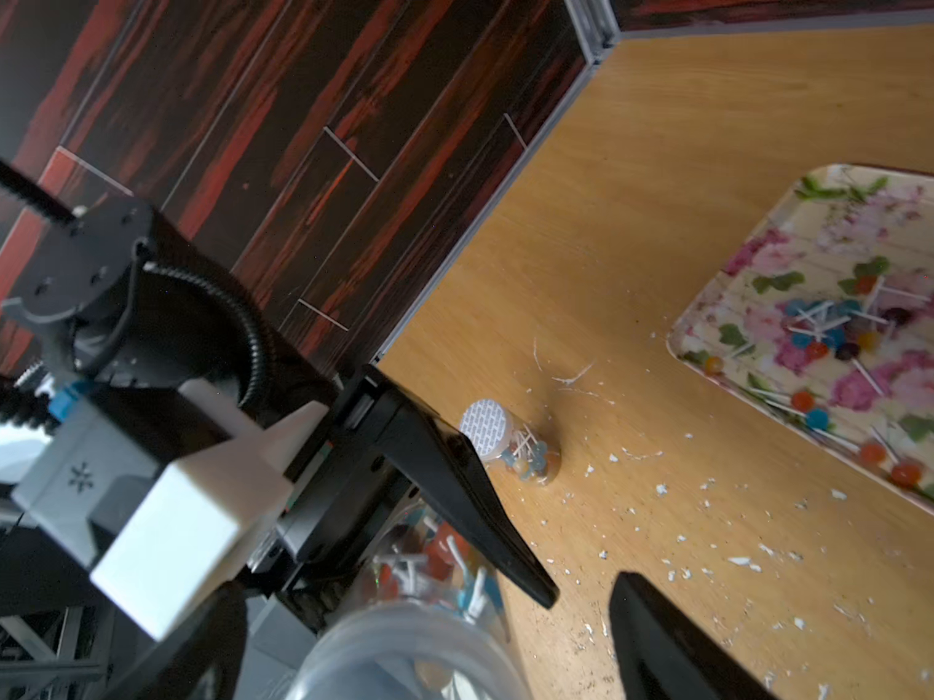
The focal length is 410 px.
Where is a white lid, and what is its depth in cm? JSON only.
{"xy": [485, 418], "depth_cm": 39.0}
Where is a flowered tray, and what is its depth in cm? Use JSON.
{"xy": [891, 236], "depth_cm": 33.7}
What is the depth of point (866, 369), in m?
0.316
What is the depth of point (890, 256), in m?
0.333
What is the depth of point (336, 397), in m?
0.181
